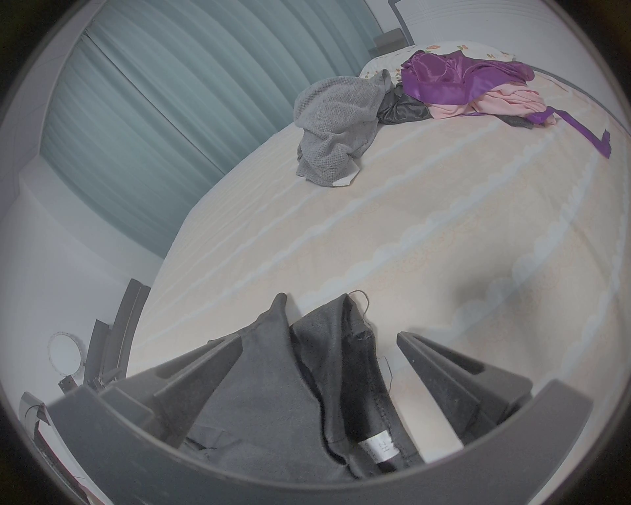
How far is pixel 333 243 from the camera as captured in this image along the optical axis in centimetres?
18.2

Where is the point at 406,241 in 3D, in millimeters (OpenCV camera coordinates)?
(80, -9, 138)

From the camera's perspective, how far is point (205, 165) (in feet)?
3.921

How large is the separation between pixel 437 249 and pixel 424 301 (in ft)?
0.149

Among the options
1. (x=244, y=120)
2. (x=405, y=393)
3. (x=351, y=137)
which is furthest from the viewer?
(x=244, y=120)

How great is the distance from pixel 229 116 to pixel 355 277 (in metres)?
1.486

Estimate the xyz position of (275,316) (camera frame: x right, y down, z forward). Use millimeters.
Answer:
(-36, 59, 149)

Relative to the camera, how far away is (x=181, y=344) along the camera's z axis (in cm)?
24.4

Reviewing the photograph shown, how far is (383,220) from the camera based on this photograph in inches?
6.40

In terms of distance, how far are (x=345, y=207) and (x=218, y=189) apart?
35.57 inches

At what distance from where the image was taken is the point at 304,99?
0.799ft

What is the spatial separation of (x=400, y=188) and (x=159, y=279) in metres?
0.983

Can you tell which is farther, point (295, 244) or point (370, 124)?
point (370, 124)

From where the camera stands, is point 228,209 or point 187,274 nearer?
point 187,274

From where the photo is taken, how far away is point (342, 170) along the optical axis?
0.217 metres

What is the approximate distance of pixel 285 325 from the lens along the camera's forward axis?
5.57 inches

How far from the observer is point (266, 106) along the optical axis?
3.229 ft

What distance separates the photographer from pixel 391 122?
25.9 centimetres

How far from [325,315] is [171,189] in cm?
189.5

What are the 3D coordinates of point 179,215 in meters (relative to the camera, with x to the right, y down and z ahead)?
(-1.426, -0.390, 1.475)

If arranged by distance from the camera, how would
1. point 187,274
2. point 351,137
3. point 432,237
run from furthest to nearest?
point 187,274, point 351,137, point 432,237

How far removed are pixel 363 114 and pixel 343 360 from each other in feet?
1.112

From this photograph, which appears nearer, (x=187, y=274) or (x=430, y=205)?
(x=430, y=205)
